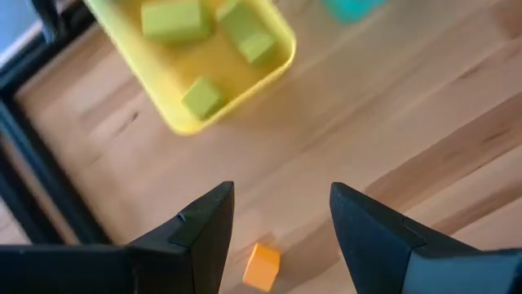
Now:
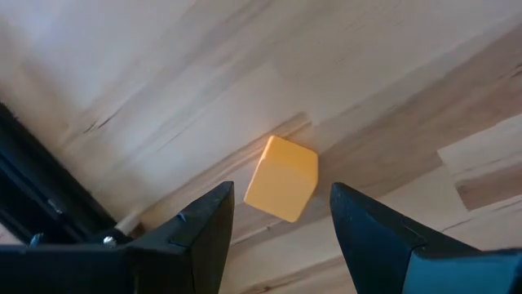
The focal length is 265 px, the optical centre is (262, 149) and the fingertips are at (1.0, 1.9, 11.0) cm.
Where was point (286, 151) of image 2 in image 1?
[264, 252]
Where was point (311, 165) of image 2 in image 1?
[276, 260]
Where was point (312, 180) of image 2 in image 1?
[276, 268]
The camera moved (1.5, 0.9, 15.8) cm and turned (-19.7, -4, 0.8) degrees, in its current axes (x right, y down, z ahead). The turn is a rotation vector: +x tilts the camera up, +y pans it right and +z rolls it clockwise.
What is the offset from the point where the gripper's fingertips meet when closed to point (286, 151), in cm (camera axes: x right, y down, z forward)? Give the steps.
Same point in image 1: (264, 252)
Lens distortion: small
Corrected for the turn = (264, 252) rotated by (19.7, 4, -0.8) degrees = (283, 156)
Parallax in y = 156 - 151 = 5 px, too small to triangulate
Depth: about 13.4 cm
Right of the camera = (x - centre x) * depth / focal length = (286 - 262) * 13.4 / 265 = 1.2 cm
Down from the camera = (y - centre y) * depth / focal length = (151 - 149) * 13.4 / 265 = 0.1 cm
Offset = (right, down, depth) - fingertips = (1.2, 0.1, 13.4) - (1.0, 1.9, 11.0) = (0.2, -1.8, 2.4) cm
Between the fingers? no
